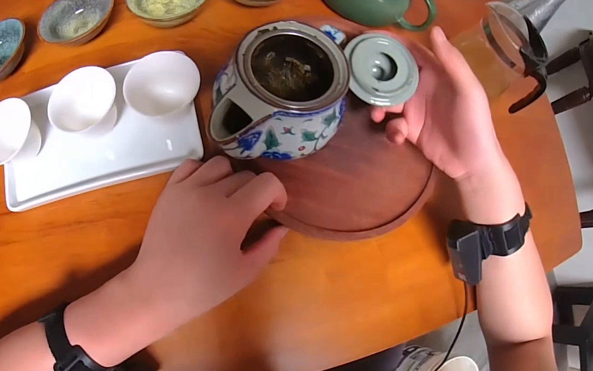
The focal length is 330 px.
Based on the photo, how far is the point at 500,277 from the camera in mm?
289

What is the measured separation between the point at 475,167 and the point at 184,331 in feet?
0.977

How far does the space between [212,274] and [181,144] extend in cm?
13.3

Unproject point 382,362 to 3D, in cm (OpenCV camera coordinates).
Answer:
(15.6, 29.8, 49.6)

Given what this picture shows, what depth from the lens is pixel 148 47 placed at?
0.312 meters

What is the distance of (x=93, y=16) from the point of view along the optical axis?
0.951ft

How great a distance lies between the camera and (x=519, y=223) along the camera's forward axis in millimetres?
270

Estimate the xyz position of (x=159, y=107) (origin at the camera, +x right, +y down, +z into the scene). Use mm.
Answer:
(-116, -71, 264)

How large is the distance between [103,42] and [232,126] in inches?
9.00

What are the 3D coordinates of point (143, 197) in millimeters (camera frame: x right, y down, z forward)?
(-140, 8, 279)

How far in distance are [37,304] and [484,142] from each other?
429 millimetres

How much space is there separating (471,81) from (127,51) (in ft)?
1.110

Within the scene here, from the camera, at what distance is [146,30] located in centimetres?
31.8

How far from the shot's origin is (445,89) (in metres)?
0.265

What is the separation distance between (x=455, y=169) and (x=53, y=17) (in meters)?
0.451

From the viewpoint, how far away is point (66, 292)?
237mm

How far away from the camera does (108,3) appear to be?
0.884 feet

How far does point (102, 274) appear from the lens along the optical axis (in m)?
0.249
